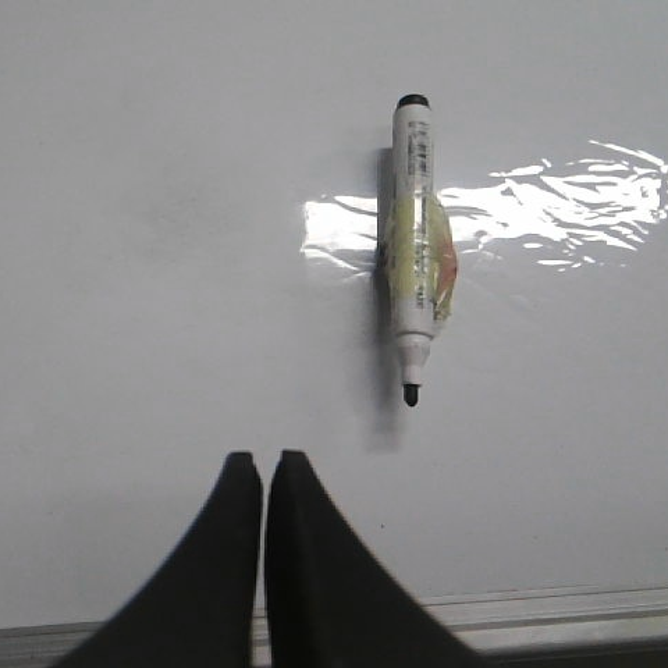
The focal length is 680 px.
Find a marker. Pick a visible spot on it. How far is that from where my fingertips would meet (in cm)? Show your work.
Where the fingertips would meet: at (263, 501), depth ≈ 11.6 cm
Marker: at (420, 256), depth ≈ 25.5 cm
Ahead = object depth - fingertip depth = 25.5 - 11.6 = 13.9 cm
Right of the fingertips ≈ 5.8 cm
Down from the fingertips ≈ -5.1 cm
Straight-line distance = sqrt(ahead^2 + right^2 + down^2) = sqrt(13.9^2 + 5.8^2 + (-5.1)^2) = 15.9 cm
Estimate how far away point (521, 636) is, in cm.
23.4
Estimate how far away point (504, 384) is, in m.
0.27
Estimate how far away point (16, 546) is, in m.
0.24
